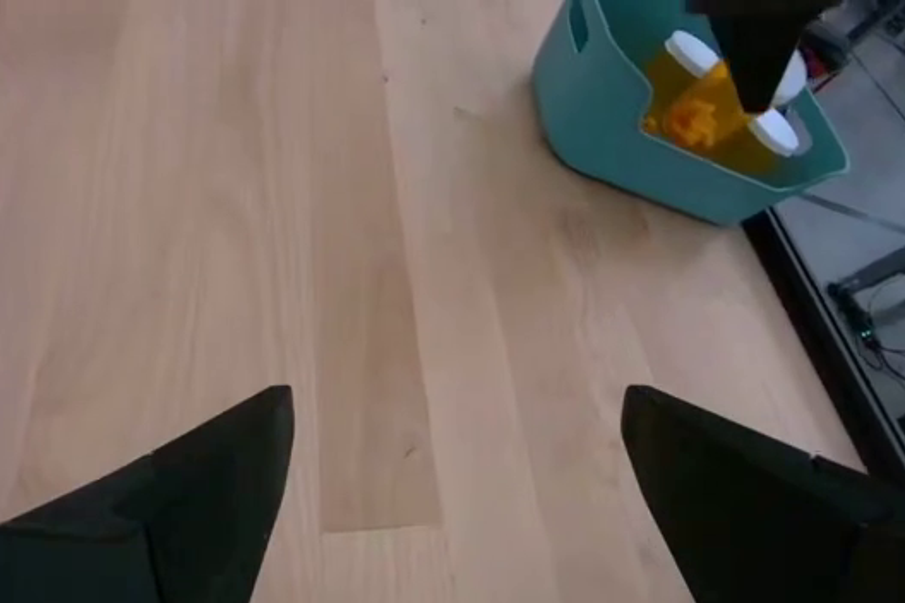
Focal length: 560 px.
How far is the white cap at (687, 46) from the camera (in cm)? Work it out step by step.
True size ~ 3.6 cm
Edges: (674, 33), (710, 70)
Size in the image = sqrt((710 - 674)**2 + (70 - 33)**2) = 52 px
Depth = focal length * true size / size in the image = 560 * 3.6 / 52 = 38.8 cm
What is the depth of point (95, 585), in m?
0.05
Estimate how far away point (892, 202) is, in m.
3.00
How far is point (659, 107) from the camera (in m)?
0.38
